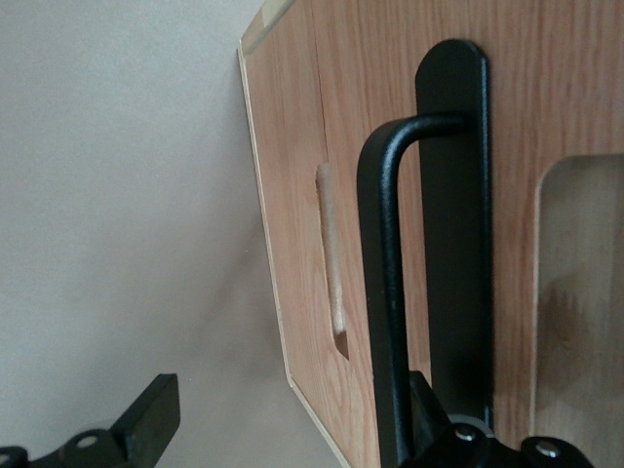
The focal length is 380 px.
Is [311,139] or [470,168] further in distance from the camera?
[311,139]

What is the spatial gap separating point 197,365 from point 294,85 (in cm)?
26.5

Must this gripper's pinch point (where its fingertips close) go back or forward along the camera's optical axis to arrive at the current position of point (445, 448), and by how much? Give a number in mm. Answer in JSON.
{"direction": "back", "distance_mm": 68}

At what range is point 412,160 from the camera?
0.139 meters

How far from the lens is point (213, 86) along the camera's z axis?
0.316m

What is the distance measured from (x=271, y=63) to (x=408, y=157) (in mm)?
156

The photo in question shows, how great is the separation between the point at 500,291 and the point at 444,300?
23 mm

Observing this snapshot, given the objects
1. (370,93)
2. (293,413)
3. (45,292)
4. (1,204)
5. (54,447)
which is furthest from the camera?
(293,413)

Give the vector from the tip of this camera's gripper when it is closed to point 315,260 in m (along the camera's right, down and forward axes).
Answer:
(0.013, -0.038, 0.085)

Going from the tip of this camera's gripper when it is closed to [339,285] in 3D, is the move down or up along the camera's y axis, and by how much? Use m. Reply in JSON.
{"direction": "up", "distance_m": 0.026}

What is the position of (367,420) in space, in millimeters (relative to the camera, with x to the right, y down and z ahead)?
(30, 105, 217)

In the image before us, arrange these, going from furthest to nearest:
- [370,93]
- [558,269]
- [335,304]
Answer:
[335,304]
[370,93]
[558,269]

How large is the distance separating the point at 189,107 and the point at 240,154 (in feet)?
0.182

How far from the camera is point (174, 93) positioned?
0.307 meters

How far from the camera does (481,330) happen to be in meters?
0.123

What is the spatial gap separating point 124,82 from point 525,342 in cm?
31.8

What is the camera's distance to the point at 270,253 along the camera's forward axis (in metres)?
0.351

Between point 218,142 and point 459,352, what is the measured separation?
0.871 feet

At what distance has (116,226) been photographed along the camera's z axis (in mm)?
309

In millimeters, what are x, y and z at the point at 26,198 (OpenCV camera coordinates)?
(-218, -31, 284)

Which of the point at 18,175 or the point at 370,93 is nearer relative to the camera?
the point at 370,93

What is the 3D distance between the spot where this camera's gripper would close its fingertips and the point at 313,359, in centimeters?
13.8

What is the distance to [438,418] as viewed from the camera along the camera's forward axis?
113mm

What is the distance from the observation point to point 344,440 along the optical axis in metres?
0.261

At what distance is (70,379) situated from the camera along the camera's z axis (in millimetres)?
317

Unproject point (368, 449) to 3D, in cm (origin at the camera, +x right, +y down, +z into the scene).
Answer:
(3.2, 12.4, 22.2)

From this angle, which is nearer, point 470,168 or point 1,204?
point 470,168
